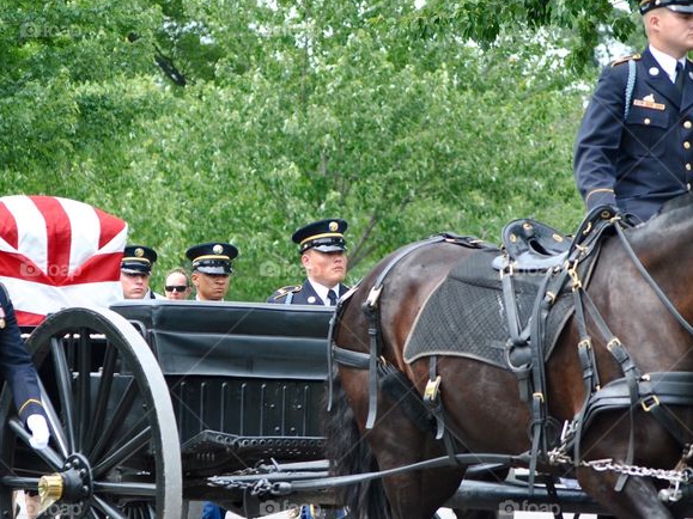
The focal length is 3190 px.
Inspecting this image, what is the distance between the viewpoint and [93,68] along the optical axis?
144 ft

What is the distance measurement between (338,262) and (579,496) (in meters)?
6.07

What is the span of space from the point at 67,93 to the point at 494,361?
28746 mm

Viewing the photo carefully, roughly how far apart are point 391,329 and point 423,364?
0.65m

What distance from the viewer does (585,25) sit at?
23871 mm

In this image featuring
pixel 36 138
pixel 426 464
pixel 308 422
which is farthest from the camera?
pixel 36 138

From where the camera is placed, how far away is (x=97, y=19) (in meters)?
42.5

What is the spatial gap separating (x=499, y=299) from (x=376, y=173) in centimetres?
3667

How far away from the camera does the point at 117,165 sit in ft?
170

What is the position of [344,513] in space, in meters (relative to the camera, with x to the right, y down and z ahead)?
(-0.01, 1.28, 16.10)

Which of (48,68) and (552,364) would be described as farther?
(48,68)

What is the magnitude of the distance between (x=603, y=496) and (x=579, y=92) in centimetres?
6184

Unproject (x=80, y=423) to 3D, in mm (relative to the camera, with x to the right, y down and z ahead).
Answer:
(-1230, 762, 14755)

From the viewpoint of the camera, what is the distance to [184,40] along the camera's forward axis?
7787 cm

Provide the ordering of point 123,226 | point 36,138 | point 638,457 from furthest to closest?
1. point 36,138
2. point 123,226
3. point 638,457

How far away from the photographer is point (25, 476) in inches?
628

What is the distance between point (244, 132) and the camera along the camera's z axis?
4769 cm

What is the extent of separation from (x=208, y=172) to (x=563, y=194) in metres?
8.15

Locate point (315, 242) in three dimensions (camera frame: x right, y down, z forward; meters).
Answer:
(-0.18, -0.10, 18.41)

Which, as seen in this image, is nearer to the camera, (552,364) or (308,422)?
(552,364)

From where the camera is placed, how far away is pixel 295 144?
158 ft

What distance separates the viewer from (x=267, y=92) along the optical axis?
47.9m

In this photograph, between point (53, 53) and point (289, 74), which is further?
point (289, 74)
